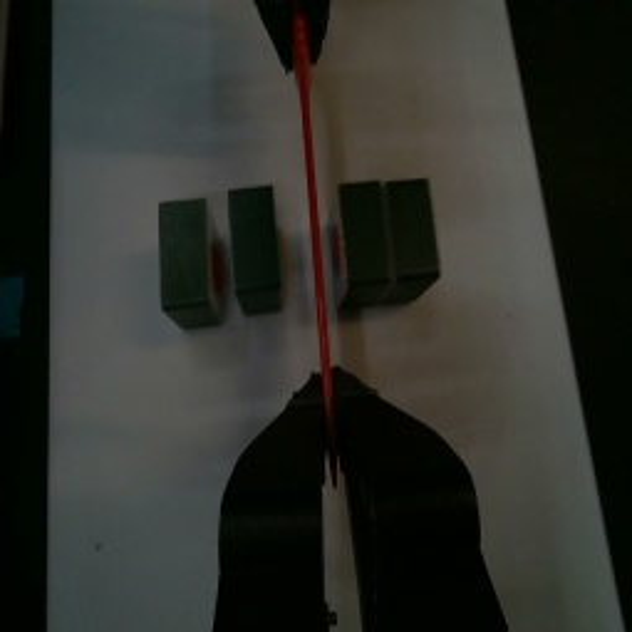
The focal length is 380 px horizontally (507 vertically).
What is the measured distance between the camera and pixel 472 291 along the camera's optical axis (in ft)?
0.612

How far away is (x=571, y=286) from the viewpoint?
0.607 feet

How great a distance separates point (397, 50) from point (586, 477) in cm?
18.5

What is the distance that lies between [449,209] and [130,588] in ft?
0.638

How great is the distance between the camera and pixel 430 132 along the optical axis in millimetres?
200

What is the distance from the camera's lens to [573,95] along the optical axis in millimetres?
204

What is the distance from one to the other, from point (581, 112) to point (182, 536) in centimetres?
25.3

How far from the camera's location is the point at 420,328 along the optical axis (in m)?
0.180

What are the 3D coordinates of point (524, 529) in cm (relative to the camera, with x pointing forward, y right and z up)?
(16.7, 9.3, -7.1)

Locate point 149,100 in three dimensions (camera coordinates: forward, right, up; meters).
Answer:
(0.194, -0.085, 0.082)

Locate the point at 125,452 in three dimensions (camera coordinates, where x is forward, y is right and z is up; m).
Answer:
(0.167, -0.083, -0.045)

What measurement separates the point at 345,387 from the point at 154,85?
0.161m

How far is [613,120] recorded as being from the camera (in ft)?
0.659

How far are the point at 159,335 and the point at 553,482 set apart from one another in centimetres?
18.8

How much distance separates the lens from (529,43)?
8.24 inches

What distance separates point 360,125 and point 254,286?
9.8 centimetres

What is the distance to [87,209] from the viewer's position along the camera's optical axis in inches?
7.25

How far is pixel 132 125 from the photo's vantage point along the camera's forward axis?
193 mm
